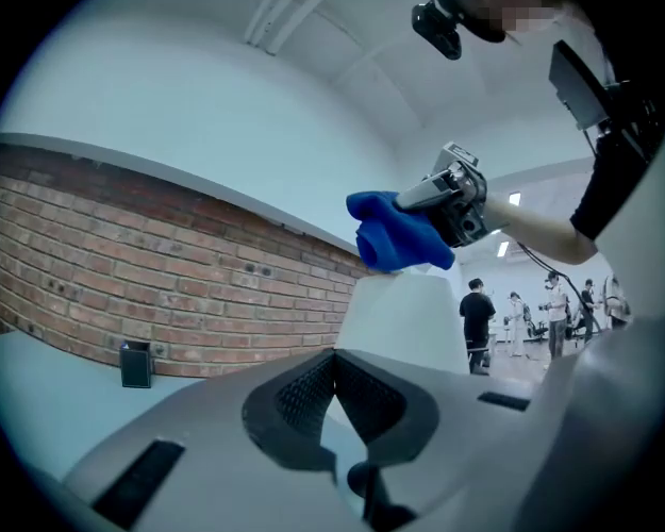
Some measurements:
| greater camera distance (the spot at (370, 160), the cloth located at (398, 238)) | The spot at (370, 160) |
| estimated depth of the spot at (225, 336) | 51.5 centimetres |
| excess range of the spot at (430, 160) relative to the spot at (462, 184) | 125.4 centimetres |
